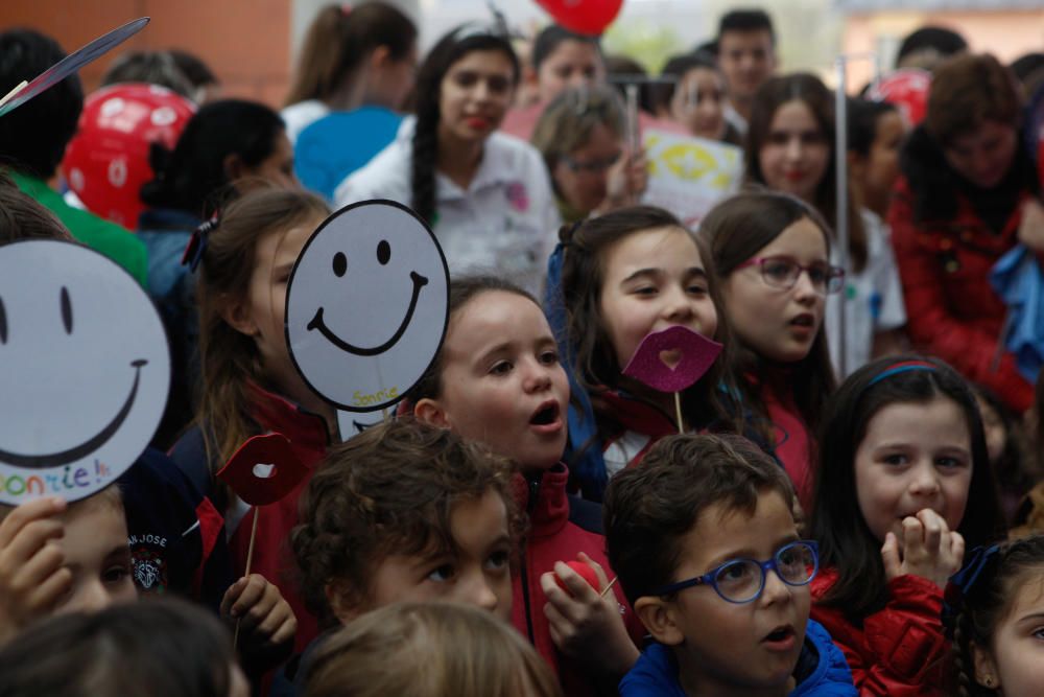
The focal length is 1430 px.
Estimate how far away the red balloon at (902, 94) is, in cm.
698.8
